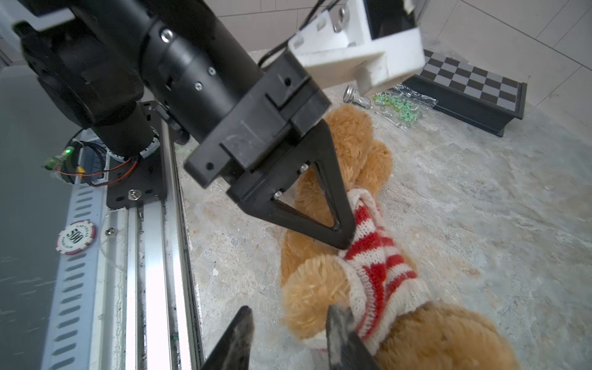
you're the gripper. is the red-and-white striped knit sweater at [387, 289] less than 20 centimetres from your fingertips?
Yes
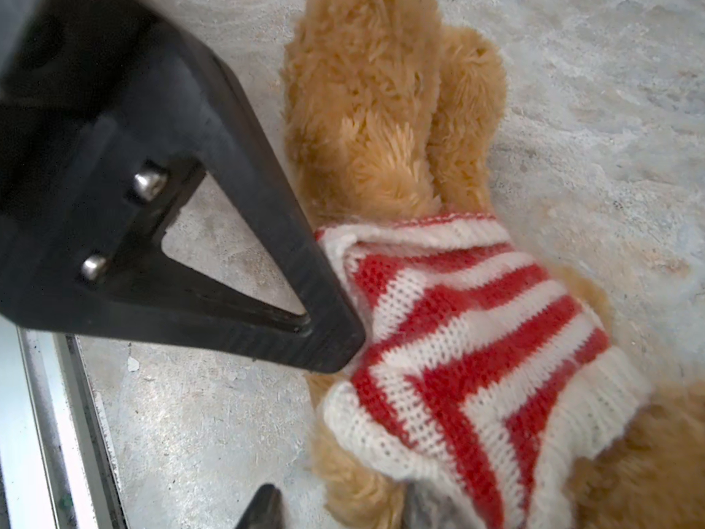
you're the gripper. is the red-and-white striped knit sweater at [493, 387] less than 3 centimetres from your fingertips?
No
